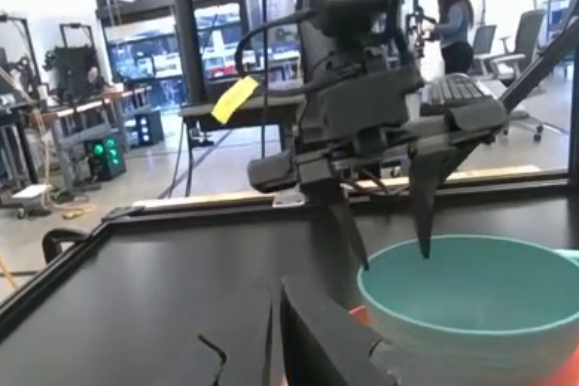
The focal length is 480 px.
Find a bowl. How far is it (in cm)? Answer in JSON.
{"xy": [485, 307], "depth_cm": 38.6}
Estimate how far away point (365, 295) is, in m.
0.34
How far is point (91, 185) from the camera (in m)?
5.18
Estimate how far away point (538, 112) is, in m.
3.88
